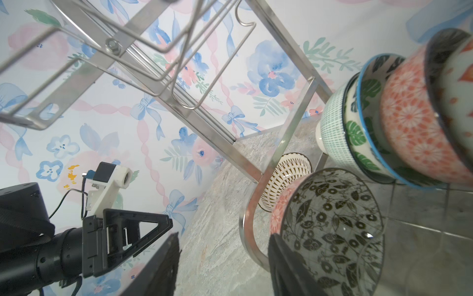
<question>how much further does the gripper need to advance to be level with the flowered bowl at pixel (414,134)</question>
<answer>Approx. 4.5cm.</answer>
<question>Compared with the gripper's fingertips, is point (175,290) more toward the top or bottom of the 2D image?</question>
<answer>Point (175,290) is closer to the bottom edge than the gripper's fingertips.</answer>
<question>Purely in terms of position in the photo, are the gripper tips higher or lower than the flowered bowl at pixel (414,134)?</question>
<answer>In the photo, the gripper tips appear lower than the flowered bowl at pixel (414,134).</answer>
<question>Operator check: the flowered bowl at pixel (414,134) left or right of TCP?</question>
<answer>Right, as far as I can tell.</answer>
